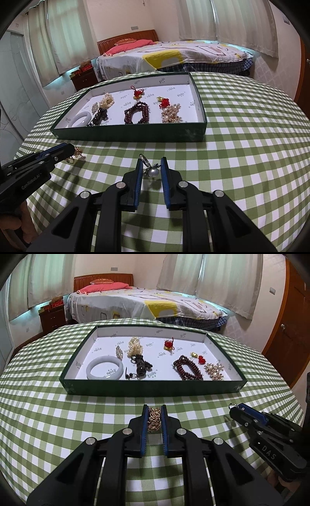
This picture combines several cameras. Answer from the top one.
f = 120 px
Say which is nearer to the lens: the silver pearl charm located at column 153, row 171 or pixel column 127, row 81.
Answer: The silver pearl charm located at column 153, row 171.
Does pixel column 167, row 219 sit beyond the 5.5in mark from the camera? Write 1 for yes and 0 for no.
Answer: 0
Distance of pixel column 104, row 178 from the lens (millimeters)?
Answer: 141mm.
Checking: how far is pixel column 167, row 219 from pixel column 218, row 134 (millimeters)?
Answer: 135mm.
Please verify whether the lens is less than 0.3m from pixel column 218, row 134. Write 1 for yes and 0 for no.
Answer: 1
